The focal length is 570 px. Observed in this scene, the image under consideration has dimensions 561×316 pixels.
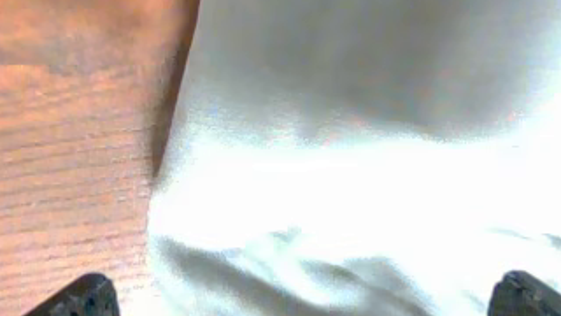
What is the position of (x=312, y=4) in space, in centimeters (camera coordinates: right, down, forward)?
(0.9, -4.0, 14.4)

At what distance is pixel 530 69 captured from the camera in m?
0.152

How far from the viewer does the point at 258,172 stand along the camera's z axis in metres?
0.159

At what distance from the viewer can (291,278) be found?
171 mm

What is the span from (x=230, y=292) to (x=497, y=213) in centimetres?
8.2

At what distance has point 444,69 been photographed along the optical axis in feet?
0.492

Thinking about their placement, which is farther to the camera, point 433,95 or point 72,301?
point 433,95

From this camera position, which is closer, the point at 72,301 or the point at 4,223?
the point at 72,301

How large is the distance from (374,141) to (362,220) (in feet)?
0.080

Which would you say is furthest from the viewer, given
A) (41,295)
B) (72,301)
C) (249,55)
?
(41,295)

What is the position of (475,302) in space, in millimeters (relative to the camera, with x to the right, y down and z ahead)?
(60, 44, 177)

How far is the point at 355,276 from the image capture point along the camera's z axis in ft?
0.564

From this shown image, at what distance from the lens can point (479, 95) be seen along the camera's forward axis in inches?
6.01

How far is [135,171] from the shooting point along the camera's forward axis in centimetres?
15.8

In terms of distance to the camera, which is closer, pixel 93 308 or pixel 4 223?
pixel 93 308

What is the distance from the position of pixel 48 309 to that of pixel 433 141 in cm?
10.8

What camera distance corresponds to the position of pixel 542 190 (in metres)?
0.166

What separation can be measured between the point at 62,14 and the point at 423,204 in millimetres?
110

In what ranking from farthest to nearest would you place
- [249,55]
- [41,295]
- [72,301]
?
1. [41,295]
2. [249,55]
3. [72,301]

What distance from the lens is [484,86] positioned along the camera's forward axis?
15.2 centimetres

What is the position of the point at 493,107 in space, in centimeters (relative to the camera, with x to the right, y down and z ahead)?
(5.9, -1.4, 15.4)

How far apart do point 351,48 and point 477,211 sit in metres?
0.063
